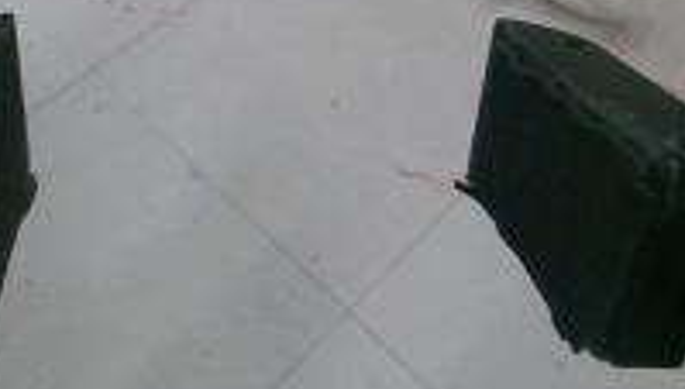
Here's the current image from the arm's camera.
> Tell me how far into the scene the spot at pixel (366,146) sits, measured from the camera. [mm] Roughly is fine. Digits only.
201
> How far back from the lens is the spot at pixel (469,253)? [mm] Roughly is fine. Digits only.
192
> Let me know the depth of the spot at pixel (46,184). [mm] Roughly is fine. Digits only.
177
> How far does the spot at pixel (132,91) lie from the point of view of this shot? [mm] Roughly is fine. Digits only.
194
